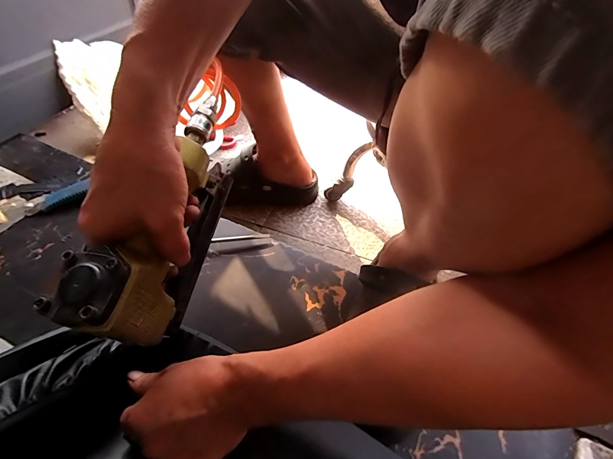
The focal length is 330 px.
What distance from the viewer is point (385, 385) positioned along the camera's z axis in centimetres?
17.3

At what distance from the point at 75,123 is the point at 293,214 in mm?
586

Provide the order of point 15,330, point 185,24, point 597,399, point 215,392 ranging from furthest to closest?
point 15,330 → point 215,392 → point 185,24 → point 597,399

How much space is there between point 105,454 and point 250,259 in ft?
0.849

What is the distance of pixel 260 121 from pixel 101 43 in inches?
18.15

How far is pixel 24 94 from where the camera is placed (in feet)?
2.030

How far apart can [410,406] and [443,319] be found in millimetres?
48

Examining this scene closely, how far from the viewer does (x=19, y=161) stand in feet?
1.941

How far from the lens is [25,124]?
64.1cm

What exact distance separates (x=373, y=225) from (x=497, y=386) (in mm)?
488

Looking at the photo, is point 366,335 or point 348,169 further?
point 348,169

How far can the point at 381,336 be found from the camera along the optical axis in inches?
7.22

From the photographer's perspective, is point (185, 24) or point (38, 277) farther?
point (38, 277)

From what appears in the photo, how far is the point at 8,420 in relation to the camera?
0.776 feet

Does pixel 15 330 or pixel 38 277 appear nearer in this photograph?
pixel 15 330

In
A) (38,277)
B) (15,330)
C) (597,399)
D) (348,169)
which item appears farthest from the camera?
(348,169)

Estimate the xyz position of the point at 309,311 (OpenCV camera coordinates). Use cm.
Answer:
(0.3, 10.7, 43.0)

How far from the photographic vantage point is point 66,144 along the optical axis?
754mm

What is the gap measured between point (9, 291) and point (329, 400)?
457 millimetres

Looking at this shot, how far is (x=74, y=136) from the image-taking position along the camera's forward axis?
30.29 inches

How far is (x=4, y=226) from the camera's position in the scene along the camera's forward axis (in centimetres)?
49.5

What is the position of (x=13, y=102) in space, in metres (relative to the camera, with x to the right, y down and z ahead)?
(-0.542, -0.234, 0.607)

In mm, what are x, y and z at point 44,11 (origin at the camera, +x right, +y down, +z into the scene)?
(-489, -409, 613)
